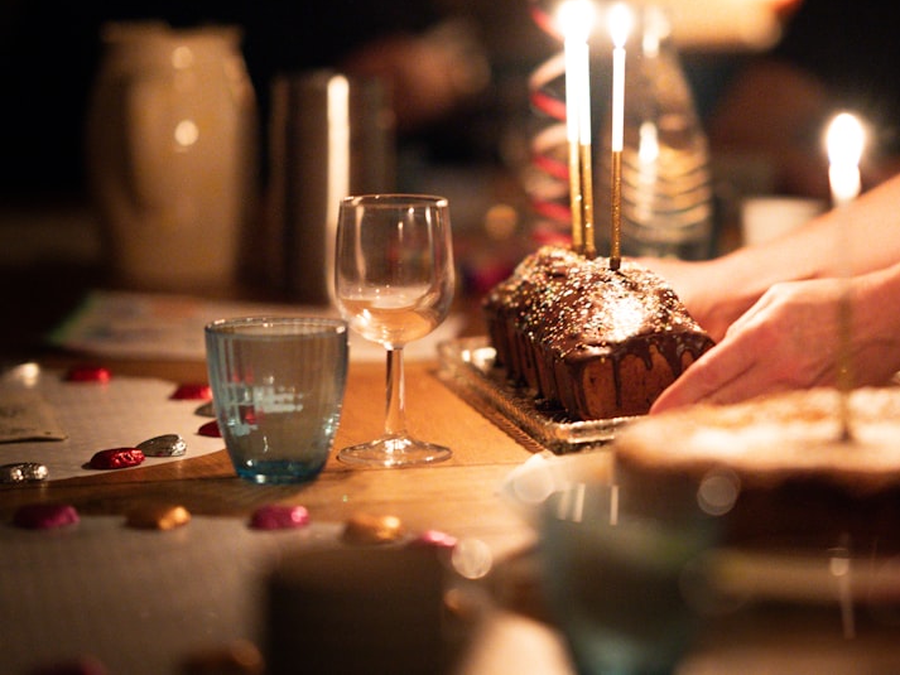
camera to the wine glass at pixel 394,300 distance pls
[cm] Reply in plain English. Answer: The camera sees the wine glass at pixel 394,300 at a depth of 120.4 cm.
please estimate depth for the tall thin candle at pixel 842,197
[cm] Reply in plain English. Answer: From the look of it, the tall thin candle at pixel 842,197 is 99.2 cm from the camera.
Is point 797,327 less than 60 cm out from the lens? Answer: No
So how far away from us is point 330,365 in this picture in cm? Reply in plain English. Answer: The distance between the lens and point 330,365 is 111.7 cm.
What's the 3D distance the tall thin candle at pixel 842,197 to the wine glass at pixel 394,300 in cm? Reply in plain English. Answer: Between the tall thin candle at pixel 842,197 and the wine glass at pixel 394,300, the distance is 31.3 cm.
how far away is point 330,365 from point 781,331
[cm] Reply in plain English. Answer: Point 330,365 lies at a distance from point 781,331 of about 23.2 cm.
